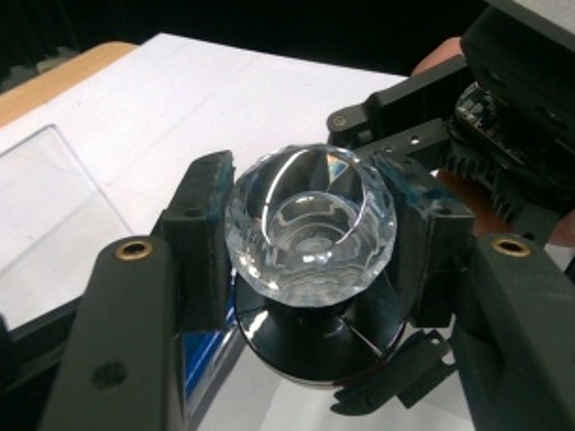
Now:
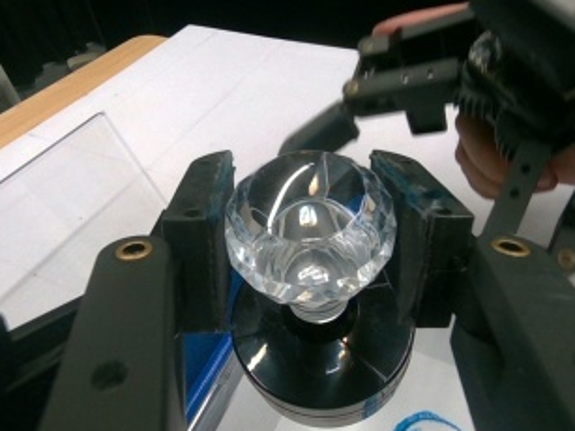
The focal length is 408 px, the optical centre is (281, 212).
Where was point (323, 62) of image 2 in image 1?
[298, 77]
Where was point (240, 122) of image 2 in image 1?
[210, 136]
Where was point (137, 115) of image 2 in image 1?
[101, 125]
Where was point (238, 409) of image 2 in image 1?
out of view
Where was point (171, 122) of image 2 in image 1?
[137, 134]
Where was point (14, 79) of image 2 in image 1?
out of view
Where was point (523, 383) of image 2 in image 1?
on the gripper
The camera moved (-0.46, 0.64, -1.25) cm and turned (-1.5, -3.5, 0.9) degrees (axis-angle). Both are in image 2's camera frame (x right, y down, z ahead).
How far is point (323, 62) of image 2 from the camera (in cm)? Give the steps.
Match in image 1: (298, 77)
Lens distortion: small
With the camera's turn undone = (298, 77) rotated by (1.5, 3.5, -0.9) degrees = (321, 64)
Shift in x = 321 - 323 = -2 px, too small to triangulate
Estimated depth ~ 46.6 cm
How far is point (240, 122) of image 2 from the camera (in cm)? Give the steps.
Match in image 1: (210, 136)
Lens distortion: small
With the camera's turn undone = (210, 136) rotated by (1.5, 3.5, -0.9) degrees = (234, 127)
Shift in x = 234 - 240 = -6 px, too small to triangulate
Estimated depth ~ 38.7 cm
